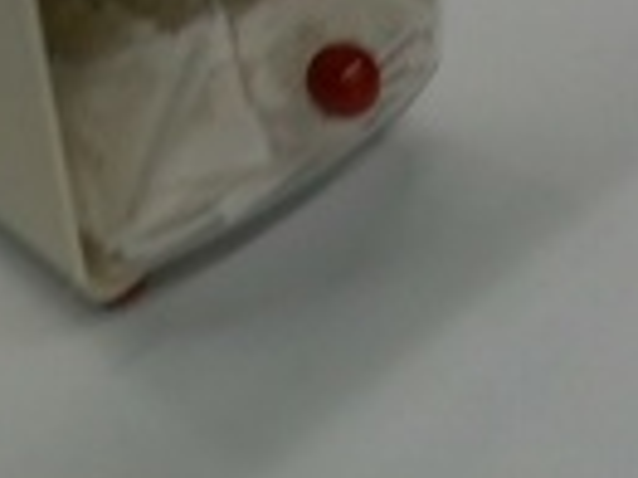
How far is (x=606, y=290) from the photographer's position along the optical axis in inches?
10.35

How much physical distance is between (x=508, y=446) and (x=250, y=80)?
100mm

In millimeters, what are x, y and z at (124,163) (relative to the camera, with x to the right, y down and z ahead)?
(-43, -16, 232)

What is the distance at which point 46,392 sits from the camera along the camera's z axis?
235 mm

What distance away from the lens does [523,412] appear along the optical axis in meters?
0.23

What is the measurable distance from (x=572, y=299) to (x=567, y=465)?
0.164 feet

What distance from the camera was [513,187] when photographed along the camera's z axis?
29.2 cm

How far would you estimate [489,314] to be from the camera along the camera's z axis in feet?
0.84

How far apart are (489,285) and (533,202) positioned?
3.5 centimetres

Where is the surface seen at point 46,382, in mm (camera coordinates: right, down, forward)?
(-63, 33, 237)

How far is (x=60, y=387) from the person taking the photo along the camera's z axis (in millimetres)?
236

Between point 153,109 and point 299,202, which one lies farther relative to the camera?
point 299,202

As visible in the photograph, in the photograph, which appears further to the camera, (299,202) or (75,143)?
(299,202)

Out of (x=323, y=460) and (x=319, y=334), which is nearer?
(x=323, y=460)

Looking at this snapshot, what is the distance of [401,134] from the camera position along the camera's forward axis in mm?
311

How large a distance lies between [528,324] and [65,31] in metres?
0.12

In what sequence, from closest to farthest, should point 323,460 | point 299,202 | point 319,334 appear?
point 323,460 → point 319,334 → point 299,202

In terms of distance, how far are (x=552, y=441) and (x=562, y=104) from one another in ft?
0.42

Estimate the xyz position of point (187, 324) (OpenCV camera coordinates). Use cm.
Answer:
(-3.2, 2.1, 25.2)

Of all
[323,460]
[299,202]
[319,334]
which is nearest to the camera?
[323,460]

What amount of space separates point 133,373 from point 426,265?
7.9cm

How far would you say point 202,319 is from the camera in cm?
25.3

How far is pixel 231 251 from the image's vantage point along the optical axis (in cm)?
27.1
